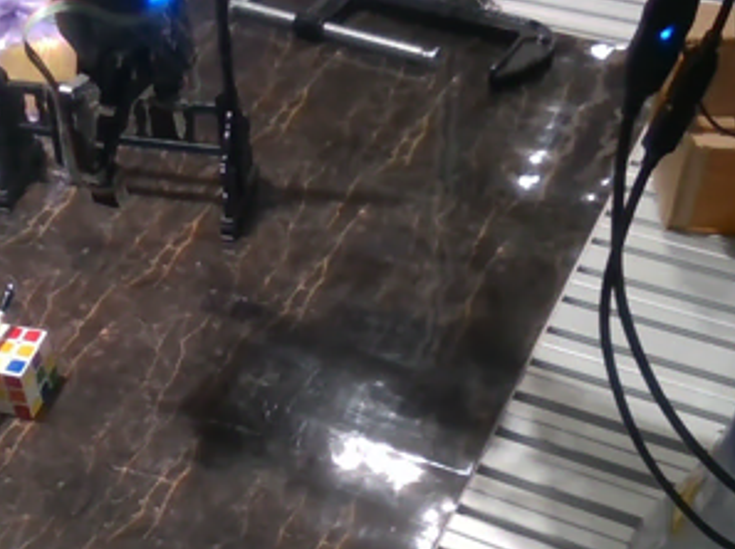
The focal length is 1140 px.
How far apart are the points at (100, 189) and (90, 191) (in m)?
0.011
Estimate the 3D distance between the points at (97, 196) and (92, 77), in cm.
8.9
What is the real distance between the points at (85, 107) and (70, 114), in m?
0.011
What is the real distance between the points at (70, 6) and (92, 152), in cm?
9.2
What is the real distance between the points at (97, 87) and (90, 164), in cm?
4.9
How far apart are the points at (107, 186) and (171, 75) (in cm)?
9.2
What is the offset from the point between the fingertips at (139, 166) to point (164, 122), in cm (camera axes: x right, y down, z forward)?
1.6, -3.7, 1.7
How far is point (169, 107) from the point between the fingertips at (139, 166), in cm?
5.0
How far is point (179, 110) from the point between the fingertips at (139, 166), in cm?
5.1
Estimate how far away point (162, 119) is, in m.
0.849
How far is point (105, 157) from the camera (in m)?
0.764
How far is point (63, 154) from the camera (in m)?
0.755
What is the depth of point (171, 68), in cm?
79.6
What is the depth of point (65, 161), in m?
0.754
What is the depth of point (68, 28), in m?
0.720
